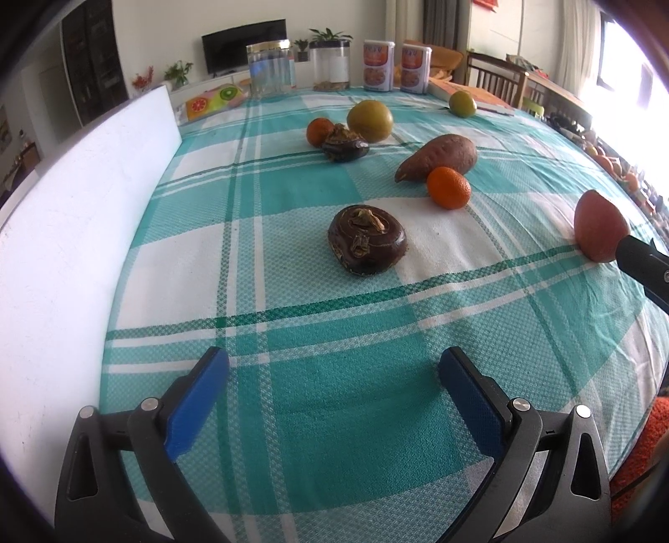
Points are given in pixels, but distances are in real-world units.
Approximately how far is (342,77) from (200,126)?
0.30m

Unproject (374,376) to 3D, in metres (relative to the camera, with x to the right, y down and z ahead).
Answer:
(0.019, 0.044, 0.107)

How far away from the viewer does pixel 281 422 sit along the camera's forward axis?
9.5 cm

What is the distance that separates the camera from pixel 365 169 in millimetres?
212

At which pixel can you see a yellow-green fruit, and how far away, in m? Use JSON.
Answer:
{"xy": [369, 121], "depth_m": 0.227}

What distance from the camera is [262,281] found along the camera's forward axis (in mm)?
141

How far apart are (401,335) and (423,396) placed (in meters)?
0.03

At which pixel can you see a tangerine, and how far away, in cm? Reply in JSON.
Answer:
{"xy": [449, 188], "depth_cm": 16.4}

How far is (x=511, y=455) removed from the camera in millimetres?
42

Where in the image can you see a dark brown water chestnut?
(367, 240)

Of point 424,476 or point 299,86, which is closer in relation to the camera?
point 424,476

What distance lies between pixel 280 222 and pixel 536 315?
177 mm

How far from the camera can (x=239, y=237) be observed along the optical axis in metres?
0.16

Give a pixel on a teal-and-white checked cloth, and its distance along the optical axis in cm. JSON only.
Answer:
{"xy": [292, 418], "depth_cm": 9.6}

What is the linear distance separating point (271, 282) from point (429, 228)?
4.24 inches

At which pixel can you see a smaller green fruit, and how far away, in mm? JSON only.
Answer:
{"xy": [462, 103], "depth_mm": 326}

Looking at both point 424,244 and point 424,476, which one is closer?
point 424,476

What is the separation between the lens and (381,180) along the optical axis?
200 millimetres

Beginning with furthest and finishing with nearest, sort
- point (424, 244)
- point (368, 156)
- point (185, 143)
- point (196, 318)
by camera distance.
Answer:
point (185, 143) → point (368, 156) → point (424, 244) → point (196, 318)

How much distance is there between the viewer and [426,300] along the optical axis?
0.13 metres

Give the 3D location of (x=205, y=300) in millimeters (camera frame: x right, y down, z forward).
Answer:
(-71, 13, 134)

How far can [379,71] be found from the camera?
1.296ft

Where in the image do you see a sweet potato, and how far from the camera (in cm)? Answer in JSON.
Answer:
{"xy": [437, 157], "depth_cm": 17.7}
